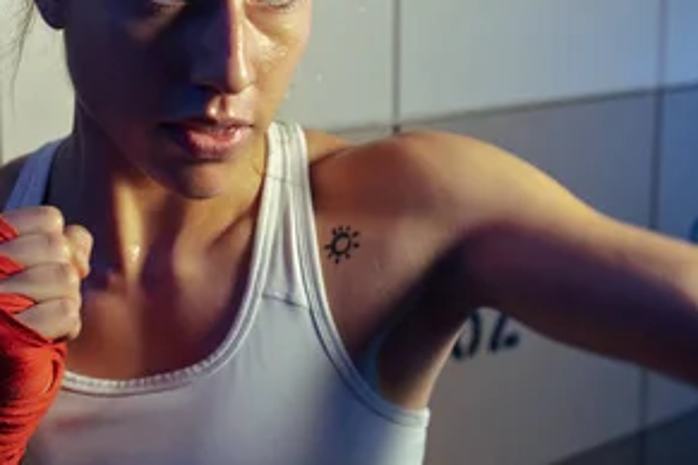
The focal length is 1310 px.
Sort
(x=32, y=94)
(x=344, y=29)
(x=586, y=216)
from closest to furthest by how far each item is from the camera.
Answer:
(x=586, y=216)
(x=32, y=94)
(x=344, y=29)

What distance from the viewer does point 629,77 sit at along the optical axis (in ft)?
5.09

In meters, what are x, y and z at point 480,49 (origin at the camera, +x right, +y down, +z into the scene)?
(0.14, -0.19, 1.38)

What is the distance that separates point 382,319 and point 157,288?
0.16 metres

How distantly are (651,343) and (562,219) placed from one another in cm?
10

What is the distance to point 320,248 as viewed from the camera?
887 millimetres

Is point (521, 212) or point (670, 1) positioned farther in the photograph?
point (670, 1)

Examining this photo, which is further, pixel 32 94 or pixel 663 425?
pixel 663 425

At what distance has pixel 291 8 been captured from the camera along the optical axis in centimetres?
81

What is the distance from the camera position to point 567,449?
5.18 ft

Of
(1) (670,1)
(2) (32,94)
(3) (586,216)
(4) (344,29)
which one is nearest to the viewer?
(3) (586,216)

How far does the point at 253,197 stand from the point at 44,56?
0.26 metres

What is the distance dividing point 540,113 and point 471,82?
0.12 metres

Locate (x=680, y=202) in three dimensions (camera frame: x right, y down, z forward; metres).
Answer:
(0.42, -0.04, 1.65)

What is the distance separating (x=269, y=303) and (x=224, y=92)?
158 millimetres

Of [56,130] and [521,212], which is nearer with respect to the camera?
[521,212]

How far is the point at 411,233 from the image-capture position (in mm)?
881

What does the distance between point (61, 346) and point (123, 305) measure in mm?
139

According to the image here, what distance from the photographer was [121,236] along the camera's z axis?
91 centimetres

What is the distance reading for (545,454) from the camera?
1.55 meters

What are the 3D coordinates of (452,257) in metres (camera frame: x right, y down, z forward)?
(0.07, 0.02, 0.89)

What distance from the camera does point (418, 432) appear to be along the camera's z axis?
0.91m

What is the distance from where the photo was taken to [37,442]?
843 millimetres
